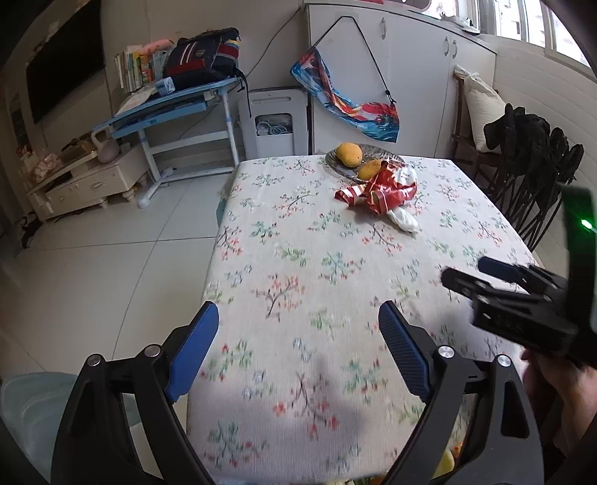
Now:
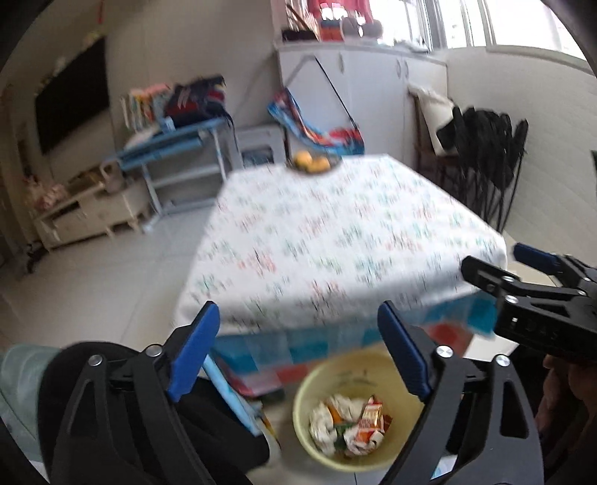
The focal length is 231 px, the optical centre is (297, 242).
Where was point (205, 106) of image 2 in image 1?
[213, 64]
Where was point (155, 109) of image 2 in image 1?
[154, 67]
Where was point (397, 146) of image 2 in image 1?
[434, 130]
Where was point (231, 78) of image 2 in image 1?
[249, 34]
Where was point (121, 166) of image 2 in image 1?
[113, 134]
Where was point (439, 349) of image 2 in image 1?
on the gripper
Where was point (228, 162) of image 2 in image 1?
[238, 128]
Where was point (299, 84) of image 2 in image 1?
[330, 45]
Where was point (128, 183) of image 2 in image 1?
[123, 150]
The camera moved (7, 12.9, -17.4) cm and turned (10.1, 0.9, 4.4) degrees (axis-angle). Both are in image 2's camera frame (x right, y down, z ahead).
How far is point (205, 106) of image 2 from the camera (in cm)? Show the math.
Match in image 1: (213, 64)
Lens distortion: too large to triangulate
Estimated depth ≈ 99.0 cm
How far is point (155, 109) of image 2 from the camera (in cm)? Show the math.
Match in image 1: (154, 67)
Lens distortion: too large to triangulate
Estimated depth ≈ 117.6 cm
